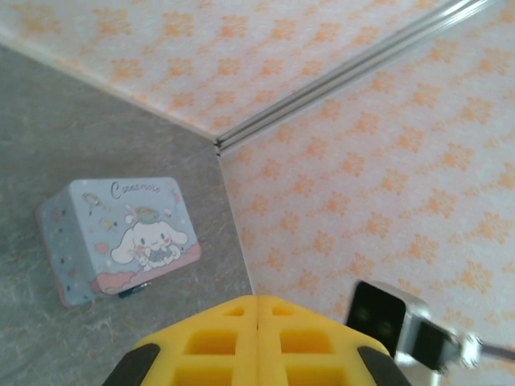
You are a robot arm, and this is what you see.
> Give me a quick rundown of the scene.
A pale blue box with a white cartoon character on its lid sits on a grey surface, with orange-and-white patterned walls meeting at a corner behind it. Yellow gripper fingers come in from the bottom edge, and a black and silver device with a cable is at the lower right.
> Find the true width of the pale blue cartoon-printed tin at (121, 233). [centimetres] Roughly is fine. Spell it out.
Thirteen centimetres
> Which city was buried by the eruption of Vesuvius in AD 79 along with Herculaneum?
Pompeii
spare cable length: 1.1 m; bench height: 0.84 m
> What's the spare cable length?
The spare cable is 1.1 m long.
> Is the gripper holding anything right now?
No, the yellow fingers are closed together with nothing visible in their grip.
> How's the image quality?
Slightly soft and grainy, evenly lit
